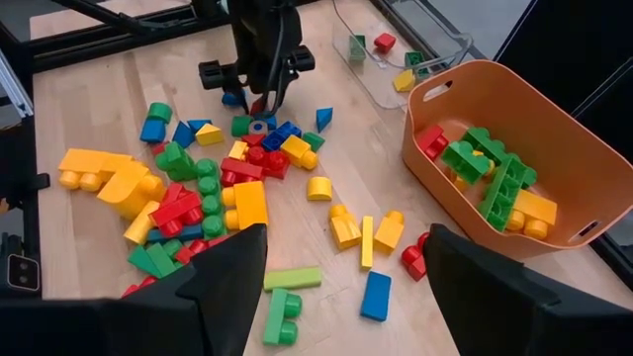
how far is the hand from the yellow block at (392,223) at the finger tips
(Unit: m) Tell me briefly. My estimate: 0.352 metres.
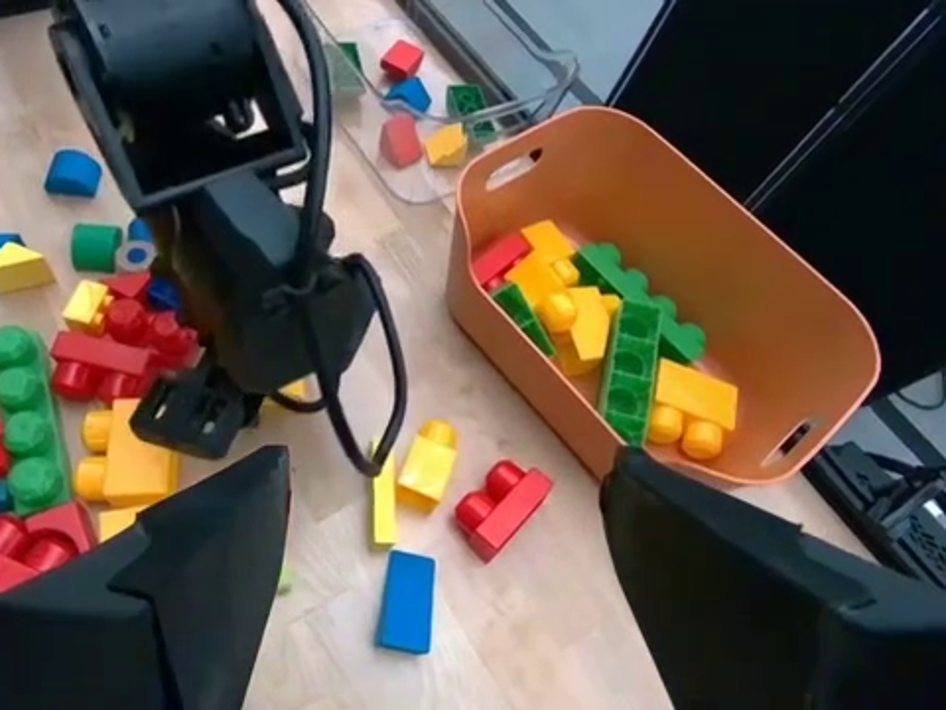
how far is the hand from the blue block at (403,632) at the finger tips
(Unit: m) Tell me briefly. My estimate: 0.304 metres.
